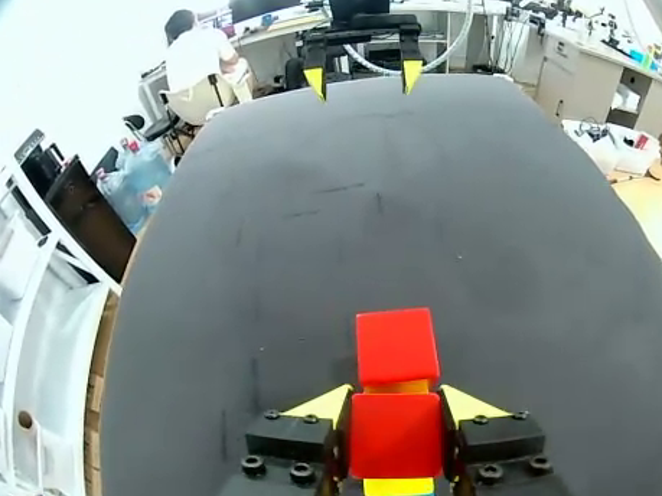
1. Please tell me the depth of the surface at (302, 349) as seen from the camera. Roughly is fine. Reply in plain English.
Its depth is about 24cm.
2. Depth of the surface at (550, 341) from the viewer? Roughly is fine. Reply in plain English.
About 20cm.
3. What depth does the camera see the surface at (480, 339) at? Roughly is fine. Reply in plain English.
About 21cm.
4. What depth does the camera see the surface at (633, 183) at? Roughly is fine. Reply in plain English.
Roughly 122cm from the viewpoint.
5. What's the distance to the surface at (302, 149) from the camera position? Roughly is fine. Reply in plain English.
43cm from the camera.
